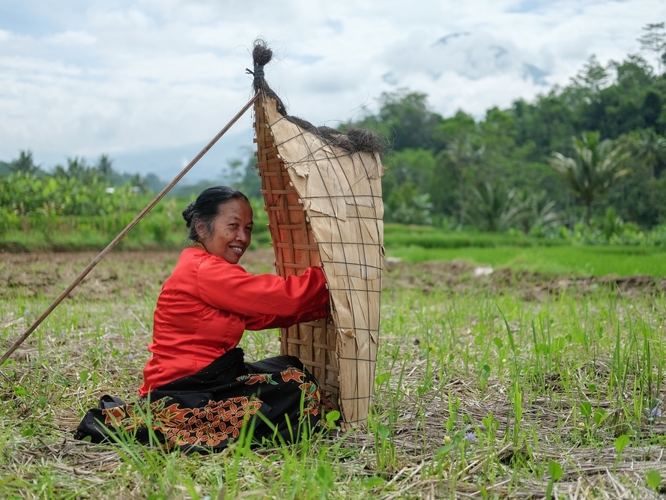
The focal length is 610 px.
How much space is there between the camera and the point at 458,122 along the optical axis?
101 feet

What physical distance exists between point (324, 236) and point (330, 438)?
79cm

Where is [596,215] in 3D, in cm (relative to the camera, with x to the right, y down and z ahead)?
(972, -127, 2276)

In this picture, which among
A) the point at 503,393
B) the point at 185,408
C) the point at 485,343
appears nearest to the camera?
the point at 185,408

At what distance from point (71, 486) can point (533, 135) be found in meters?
34.4

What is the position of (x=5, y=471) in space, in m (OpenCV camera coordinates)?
(-1.07, 0.73, 2.00)

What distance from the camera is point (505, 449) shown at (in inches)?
85.4

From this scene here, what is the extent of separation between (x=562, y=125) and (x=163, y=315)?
30.9m

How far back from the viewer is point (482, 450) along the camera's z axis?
213 centimetres

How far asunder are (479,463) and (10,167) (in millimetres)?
9332

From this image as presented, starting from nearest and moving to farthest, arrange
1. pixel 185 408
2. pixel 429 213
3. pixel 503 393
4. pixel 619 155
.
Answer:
1. pixel 185 408
2. pixel 503 393
3. pixel 619 155
4. pixel 429 213

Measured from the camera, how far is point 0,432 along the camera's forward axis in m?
2.39

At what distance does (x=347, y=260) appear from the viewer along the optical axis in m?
2.40

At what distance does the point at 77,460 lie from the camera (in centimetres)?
216

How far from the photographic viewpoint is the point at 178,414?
2270 millimetres

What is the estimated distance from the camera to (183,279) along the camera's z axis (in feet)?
7.80

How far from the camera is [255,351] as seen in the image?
3.71m

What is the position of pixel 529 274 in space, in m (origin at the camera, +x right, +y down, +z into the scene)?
(2.60, 0.33, 8.18)

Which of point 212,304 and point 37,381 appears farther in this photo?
point 37,381

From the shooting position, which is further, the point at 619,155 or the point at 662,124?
the point at 619,155

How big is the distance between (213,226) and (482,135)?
98.8 ft

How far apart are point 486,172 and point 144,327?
25917 mm

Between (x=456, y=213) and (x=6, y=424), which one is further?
(x=456, y=213)
